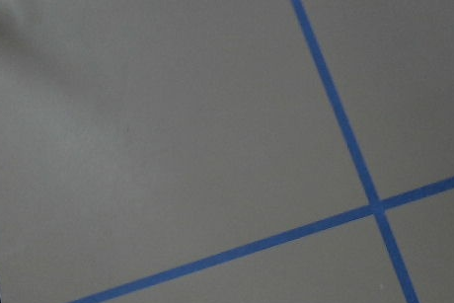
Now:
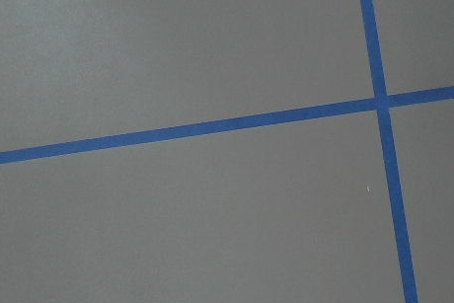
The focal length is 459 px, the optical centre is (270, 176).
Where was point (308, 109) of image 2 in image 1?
[313, 224]
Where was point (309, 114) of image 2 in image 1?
[315, 229]
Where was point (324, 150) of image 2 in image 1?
[335, 258]
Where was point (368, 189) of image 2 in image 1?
[381, 287]
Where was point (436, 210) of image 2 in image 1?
[448, 297]
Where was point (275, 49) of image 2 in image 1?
[276, 177]
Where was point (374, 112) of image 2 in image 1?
[372, 216]
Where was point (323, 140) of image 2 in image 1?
[332, 250]
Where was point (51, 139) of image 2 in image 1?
[103, 288]
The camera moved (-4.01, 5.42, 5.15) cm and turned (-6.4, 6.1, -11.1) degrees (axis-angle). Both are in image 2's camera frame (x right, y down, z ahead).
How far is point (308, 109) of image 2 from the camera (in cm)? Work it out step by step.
Same point in image 1: (313, 224)
Lens distortion: small
Without the rotation = (313, 224) rotated by (6.4, -6.1, 11.1) degrees = (259, 175)
Parallax in y = 175 - 109 = 66 px
Pixels from centre = 175 - 176 = -1 px
Depth = (focal length * move down - pixels from centre * move ahead) / parallax = (459 * 5.42 - (-1) * 5.15) / 66 = (2487.78 - (-5.15)) / 66 = 2492.93 / 66 = 37.8 cm
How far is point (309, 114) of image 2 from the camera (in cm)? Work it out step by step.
Same point in image 1: (315, 229)
Lens distortion: small
Without the rotation = (315, 229) rotated by (6.4, -6.1, 11.1) degrees = (260, 181)
Parallax in y = 181 - 114 = 67 px
Pixels from centre = 181 - 176 = 5 px
Depth = (focal length * move down - pixels from centre * move ahead) / parallax = (459 * 5.42 - 5 * 5.15) / 67 = (2487.78 - 25.75) / 67 = 2462.03 / 67 = 36.7 cm
